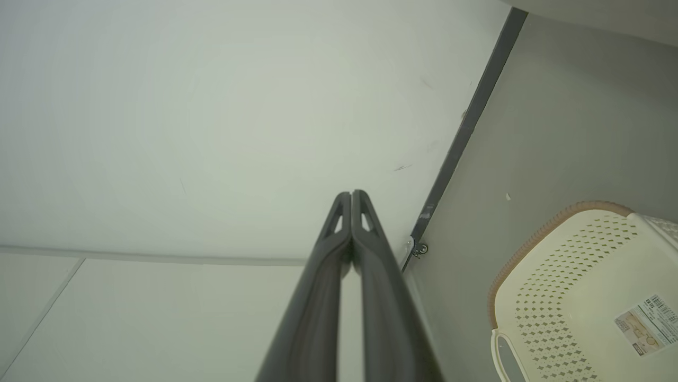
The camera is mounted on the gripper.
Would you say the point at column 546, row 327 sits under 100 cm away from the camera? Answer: Yes.
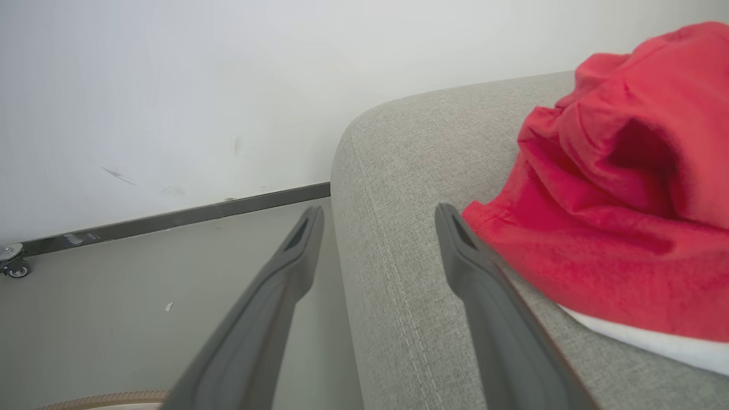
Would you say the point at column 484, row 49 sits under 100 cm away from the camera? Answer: Yes.
